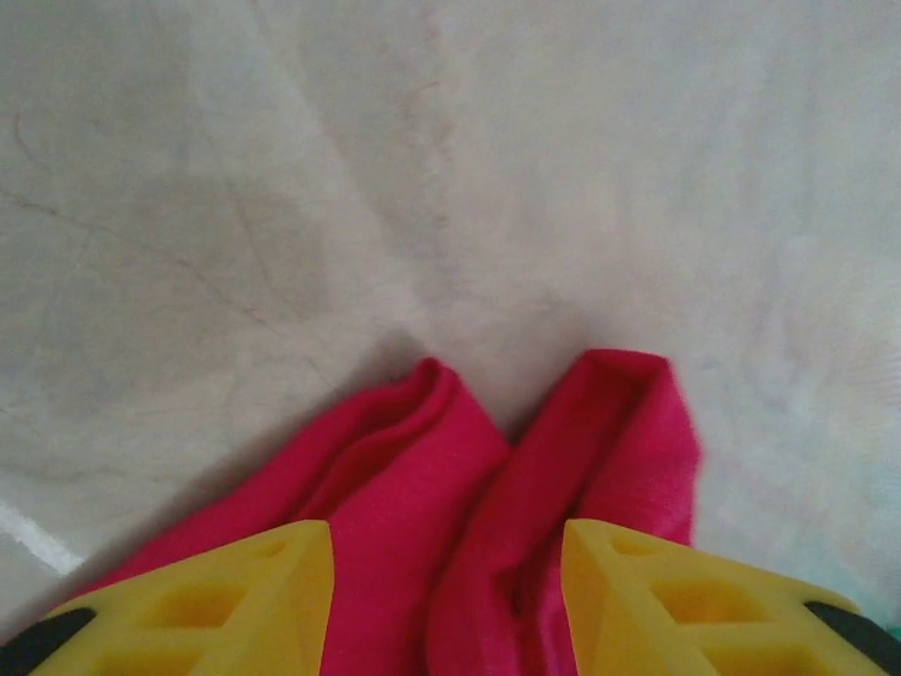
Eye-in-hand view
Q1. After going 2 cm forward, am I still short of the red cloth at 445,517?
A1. Yes

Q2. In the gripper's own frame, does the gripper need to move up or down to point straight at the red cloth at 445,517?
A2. Down

